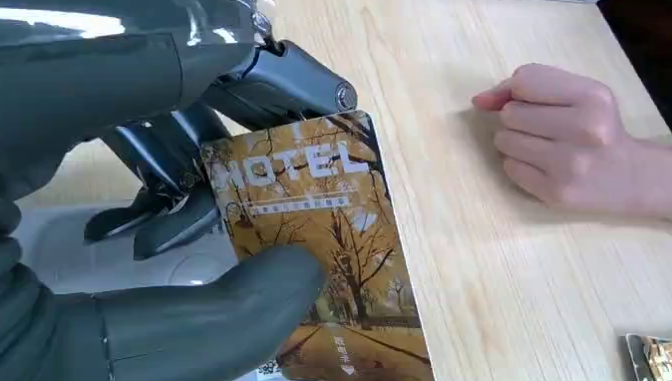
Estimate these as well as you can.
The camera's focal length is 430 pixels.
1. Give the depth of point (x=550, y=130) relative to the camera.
Approximately 20.8 cm
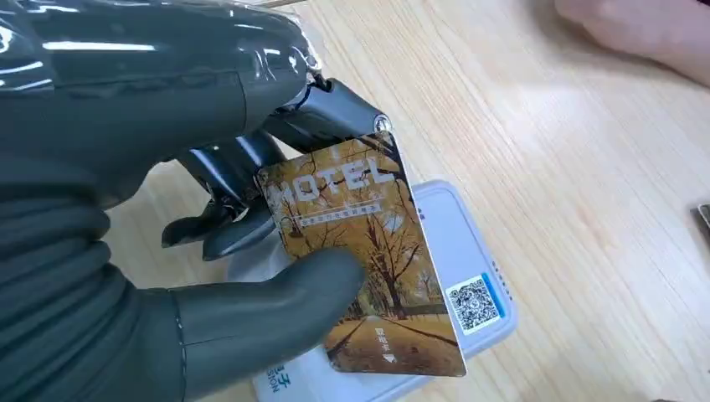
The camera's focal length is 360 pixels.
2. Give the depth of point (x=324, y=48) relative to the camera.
Approximately 20.7 cm
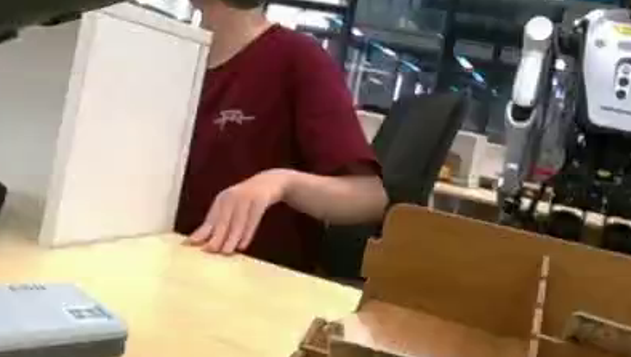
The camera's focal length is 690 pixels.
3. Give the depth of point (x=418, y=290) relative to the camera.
Approximately 37.7 cm
